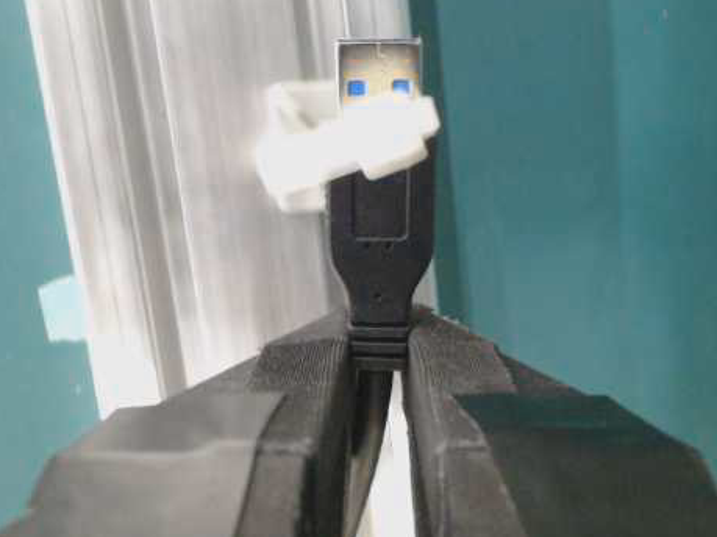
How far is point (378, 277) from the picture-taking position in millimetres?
144

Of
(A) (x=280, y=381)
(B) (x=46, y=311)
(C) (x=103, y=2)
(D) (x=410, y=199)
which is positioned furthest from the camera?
(B) (x=46, y=311)

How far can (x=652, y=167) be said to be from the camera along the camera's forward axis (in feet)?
0.669

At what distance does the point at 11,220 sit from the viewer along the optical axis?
0.619ft

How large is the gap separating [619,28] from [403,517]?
0.103 meters

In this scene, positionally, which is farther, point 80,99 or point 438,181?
point 438,181

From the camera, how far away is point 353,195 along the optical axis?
141 millimetres

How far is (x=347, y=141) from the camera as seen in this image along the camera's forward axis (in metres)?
0.140

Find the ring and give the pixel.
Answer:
[349, 142]

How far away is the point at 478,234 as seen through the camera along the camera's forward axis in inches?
7.94

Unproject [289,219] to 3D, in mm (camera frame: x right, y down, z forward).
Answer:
(-12, -9, 179)

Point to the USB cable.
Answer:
(381, 244)

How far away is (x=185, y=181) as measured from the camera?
0.176 metres

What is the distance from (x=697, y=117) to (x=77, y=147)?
12.0cm

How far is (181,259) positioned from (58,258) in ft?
0.096

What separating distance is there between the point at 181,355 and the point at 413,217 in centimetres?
5.9

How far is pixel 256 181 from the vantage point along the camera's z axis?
0.177 m

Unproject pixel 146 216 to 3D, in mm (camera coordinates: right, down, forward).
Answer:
(-36, -9, 175)

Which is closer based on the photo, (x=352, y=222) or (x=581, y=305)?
(x=352, y=222)
